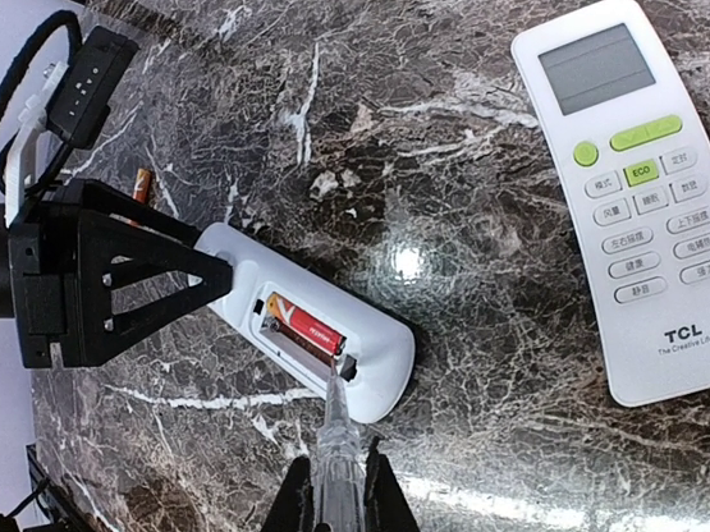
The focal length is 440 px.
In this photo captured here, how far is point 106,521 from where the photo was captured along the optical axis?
33.0 cm

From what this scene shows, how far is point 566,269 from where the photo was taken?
145 mm

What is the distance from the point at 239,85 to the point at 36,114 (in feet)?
0.448

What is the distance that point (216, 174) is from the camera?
0.255 metres

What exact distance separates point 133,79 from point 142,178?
0.125 m

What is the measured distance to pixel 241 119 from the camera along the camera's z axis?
9.71 inches

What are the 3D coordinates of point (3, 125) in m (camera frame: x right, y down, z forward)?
(-0.492, -0.193, 0.453)

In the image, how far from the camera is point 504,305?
157 millimetres

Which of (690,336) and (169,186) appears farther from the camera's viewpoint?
(169,186)

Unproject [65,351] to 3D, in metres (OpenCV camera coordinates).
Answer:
(-0.121, 0.037, 0.154)

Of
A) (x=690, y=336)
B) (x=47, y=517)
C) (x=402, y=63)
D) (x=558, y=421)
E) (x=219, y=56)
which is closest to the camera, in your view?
(x=690, y=336)

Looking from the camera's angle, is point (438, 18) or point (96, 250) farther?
point (438, 18)

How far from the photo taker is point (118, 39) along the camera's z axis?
0.499 feet

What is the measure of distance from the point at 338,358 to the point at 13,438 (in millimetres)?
614

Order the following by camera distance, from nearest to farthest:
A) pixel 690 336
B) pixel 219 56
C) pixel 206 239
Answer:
1. pixel 690 336
2. pixel 206 239
3. pixel 219 56

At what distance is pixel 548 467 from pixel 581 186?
0.333ft

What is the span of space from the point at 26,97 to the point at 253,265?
56.1cm

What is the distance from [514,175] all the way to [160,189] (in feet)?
0.795

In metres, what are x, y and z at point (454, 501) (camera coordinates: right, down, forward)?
(0.042, 0.097, 0.160)

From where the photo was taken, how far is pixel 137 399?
0.961 feet

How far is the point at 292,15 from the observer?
0.759ft

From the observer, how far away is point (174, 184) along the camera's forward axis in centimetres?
28.0

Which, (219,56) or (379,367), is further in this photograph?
(219,56)
